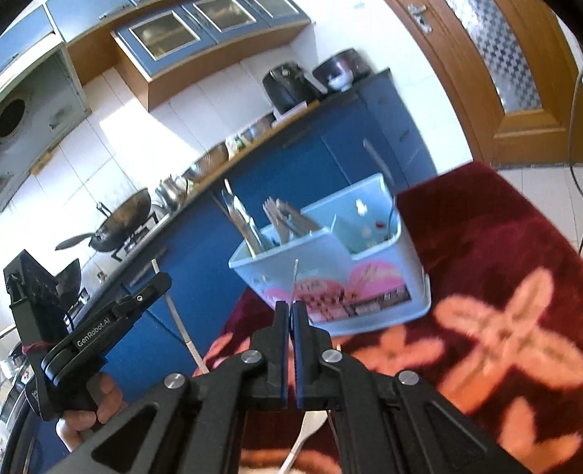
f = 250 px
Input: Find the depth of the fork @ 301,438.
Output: Approximately 17.4cm.
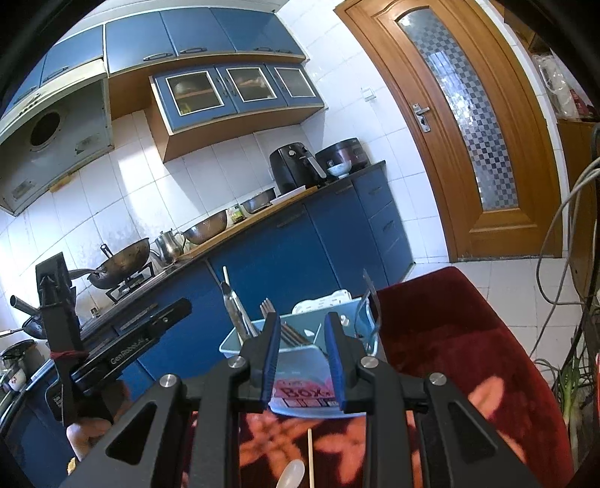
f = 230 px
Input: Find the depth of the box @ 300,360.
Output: Approximately 21.9cm.
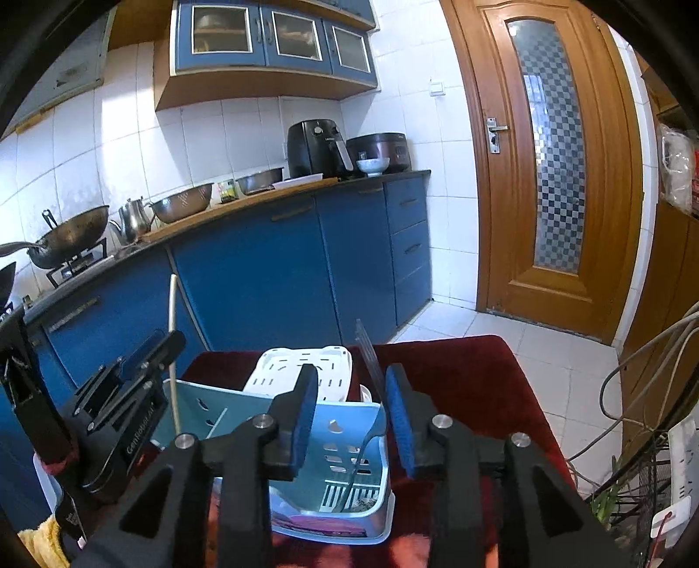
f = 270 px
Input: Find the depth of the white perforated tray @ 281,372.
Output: Approximately 27.4cm.
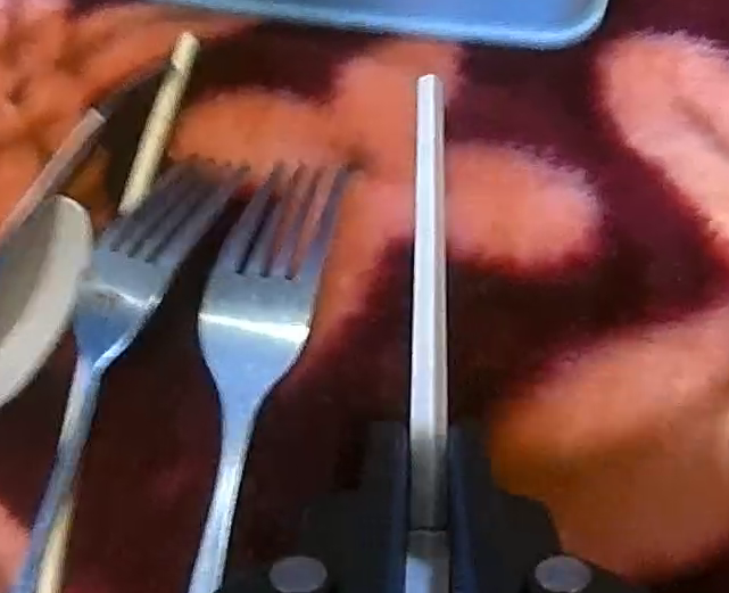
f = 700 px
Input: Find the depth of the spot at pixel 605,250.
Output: Approximately 13.6cm.
